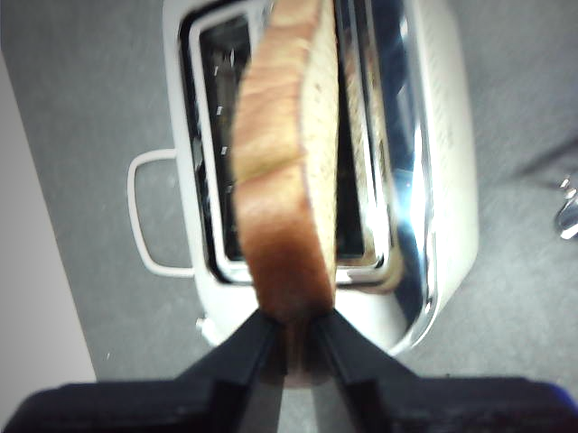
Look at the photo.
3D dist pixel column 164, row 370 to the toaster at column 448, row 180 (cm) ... 50.1
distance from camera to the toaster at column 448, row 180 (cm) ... 21.8
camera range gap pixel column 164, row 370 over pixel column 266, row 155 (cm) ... 47.9
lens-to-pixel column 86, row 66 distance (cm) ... 57.1
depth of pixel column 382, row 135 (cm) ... 18.9
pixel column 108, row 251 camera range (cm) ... 60.7
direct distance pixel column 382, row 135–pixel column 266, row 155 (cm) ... 10.6
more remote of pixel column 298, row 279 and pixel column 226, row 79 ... pixel column 226, row 79
